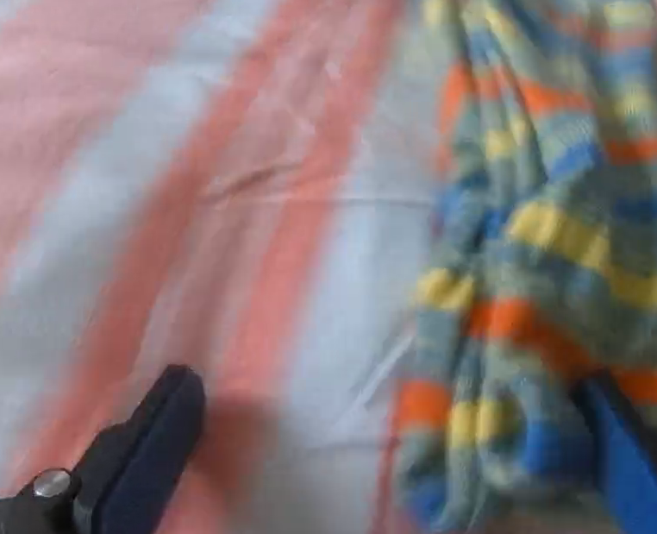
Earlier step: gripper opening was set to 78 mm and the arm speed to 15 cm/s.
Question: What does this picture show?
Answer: Two dark gripper fingers are over a pink and white striped cloth, next to a crumpled knitted fabric with grey, orange, yellow and blue patterning.

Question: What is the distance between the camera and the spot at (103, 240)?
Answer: 0.131 m.

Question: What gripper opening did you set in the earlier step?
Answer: The gripper opening was set to 78 mm.

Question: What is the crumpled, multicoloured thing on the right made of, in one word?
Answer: Fabric

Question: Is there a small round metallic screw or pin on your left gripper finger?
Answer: Yes, there is a small round metallic one on the left finger.

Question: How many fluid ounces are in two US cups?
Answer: 16 fluid ounces

